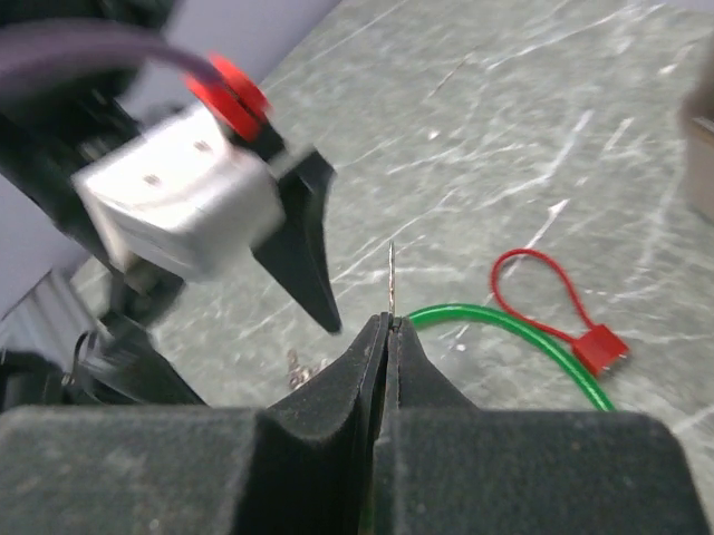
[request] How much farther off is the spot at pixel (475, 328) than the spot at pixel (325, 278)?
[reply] It's 138 mm farther away.
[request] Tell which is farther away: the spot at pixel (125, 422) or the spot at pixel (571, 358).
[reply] That would be the spot at pixel (571, 358).
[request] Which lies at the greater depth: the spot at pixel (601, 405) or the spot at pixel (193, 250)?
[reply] That would be the spot at pixel (601, 405).
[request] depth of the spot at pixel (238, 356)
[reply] About 530 mm from the camera.
